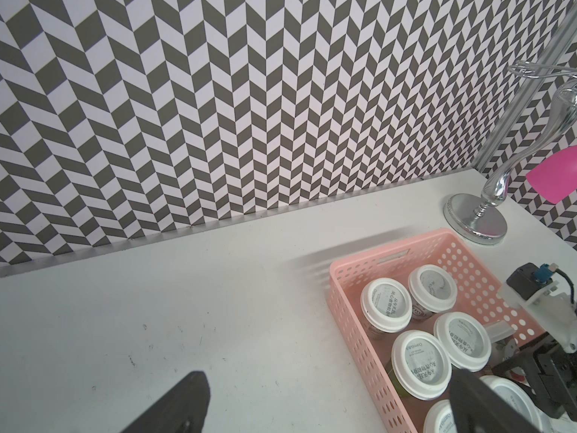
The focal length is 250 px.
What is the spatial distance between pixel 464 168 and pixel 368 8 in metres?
0.598

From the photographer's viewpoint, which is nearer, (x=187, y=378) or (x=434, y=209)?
(x=187, y=378)

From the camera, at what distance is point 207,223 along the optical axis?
51.8 cm

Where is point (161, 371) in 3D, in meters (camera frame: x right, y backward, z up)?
(-0.160, -0.330, -0.187)

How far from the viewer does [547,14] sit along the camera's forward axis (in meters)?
0.503

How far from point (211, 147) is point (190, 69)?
10.6 cm

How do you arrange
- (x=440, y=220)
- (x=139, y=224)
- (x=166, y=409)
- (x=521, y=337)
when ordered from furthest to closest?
(x=440, y=220) > (x=139, y=224) > (x=521, y=337) > (x=166, y=409)

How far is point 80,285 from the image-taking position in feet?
1.338

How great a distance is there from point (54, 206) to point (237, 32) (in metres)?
0.344

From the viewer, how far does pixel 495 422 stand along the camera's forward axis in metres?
0.055

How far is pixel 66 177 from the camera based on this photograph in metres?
0.383

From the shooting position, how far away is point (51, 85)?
0.319 metres

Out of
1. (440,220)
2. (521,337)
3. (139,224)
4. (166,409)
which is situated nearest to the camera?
(166,409)

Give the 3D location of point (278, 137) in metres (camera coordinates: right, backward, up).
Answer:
(-0.013, -0.458, 0.129)

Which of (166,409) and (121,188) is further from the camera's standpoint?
(121,188)

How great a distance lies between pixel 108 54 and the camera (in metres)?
0.318

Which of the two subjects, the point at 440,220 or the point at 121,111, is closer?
the point at 121,111

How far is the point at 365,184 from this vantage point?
62.6 cm

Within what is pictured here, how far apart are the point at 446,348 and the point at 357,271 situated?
153 millimetres

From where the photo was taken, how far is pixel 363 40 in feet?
1.328

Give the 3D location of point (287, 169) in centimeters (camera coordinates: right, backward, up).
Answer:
(0.2, -51.0, 8.5)

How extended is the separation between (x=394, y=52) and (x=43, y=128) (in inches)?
20.14

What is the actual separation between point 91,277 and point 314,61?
1.524 feet
